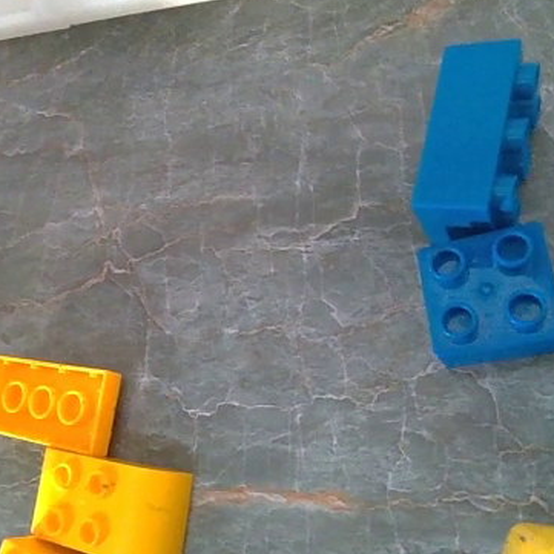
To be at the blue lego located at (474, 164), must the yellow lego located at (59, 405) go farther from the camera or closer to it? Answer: closer
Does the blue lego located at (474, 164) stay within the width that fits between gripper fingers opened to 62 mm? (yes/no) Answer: yes
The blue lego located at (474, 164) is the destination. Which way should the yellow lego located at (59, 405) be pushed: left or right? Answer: right
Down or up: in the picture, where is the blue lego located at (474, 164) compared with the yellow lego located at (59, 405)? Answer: up
